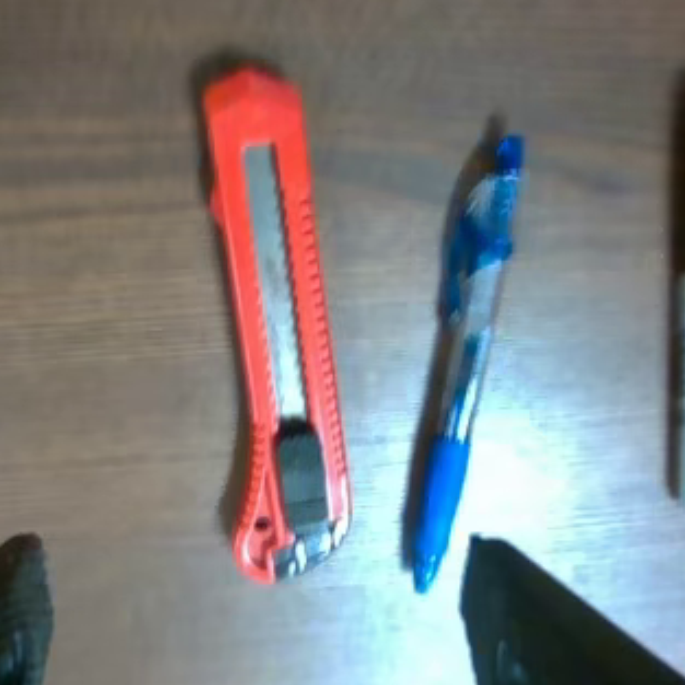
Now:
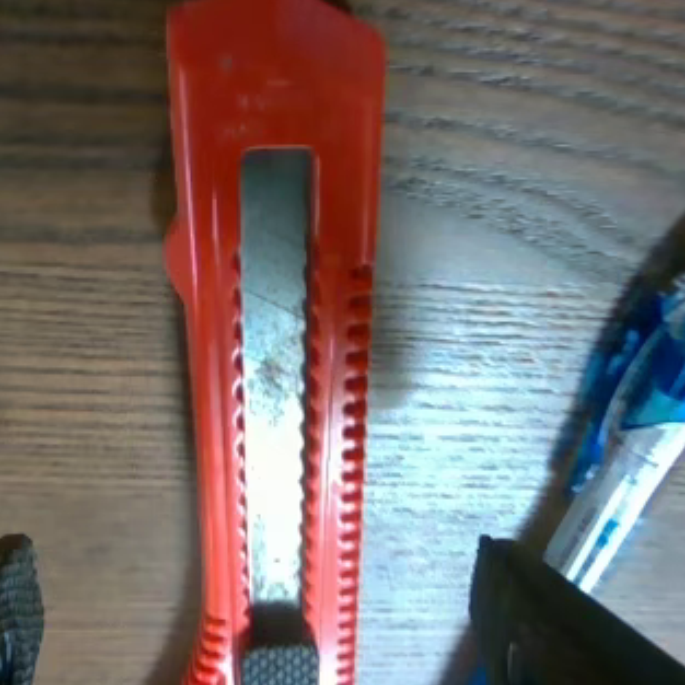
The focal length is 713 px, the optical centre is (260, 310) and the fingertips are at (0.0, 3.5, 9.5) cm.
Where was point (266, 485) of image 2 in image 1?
[276, 334]
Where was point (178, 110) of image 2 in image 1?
[211, 135]
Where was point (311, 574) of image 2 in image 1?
[309, 390]
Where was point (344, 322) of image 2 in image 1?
[303, 228]
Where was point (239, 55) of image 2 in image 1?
[236, 106]
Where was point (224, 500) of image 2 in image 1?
[254, 343]
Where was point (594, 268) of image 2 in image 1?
[427, 196]
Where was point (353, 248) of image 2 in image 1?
[301, 191]
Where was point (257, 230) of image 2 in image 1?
[253, 187]
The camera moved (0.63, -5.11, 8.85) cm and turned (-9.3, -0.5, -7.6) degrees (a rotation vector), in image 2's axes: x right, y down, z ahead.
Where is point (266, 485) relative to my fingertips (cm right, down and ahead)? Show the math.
Match in image 1: (276, 334)
Lens distortion: small
Without the rotation = (276, 334) rotated by (9.3, 0.5, 7.6) degrees = (287, 220)
Parallax in y = 220 - 485 = -265 px
Pixels from centre = 220 - 310 = -90 px
Depth = (focal length · move down - pixels from centre · move ahead) / parallax = (713 · (-5.11) - (-90) · 8.85) / (-265) = (-3643.43 - (-796.5)) / (-265) = -2846.93 / (-265) = 10.7 cm
Right of the camera = (x - centre x) · depth / focal length = (266 - 260) · 10.7 / 713 = 0.1 cm
Down from the camera = (y - centre y) · depth / focal length = (485 - 310) · 10.7 / 713 = 2.6 cm
Offset = (right, down, depth) - fingertips = (0.1, 2.6, 10.7) - (0.0, 3.5, 9.5) = (0.1, -0.9, 1.2) cm
Between the fingers? maybe
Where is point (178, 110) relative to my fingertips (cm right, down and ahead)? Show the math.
Match in image 1: (211, 135)
Lens distortion: small
Without the rotation = (211, 135) rotated by (9.3, 0.5, 7.6) degrees = (248, 2)
Parallax in y = 2 - 110 = -108 px
Pixels from centre = 2 - 310 = -308 px
Depth = (focal length · move down - pixels from centre · move ahead) / parallax = (713 · (-5.11) - (-308) · 8.85) / (-108) = (-3643.43 - (-2725.8)) / (-108) = -917.63 / (-108) = 8.5 cm
Right of the camera = (x - centre x) · depth / focal length = (178 - 260) · 8.5 / 713 = -1.0 cm
Down from the camera = (y - centre y) · depth / focal length = (110 - 310) · 8.5 / 713 = -2.4 cm
Offset = (right, down, depth) - fingertips = (-1.0, -2.4, 8.5) - (0.0, 3.5, 9.5) = (-1.0, -5.9, -1.0) cm
Between the fingers? no
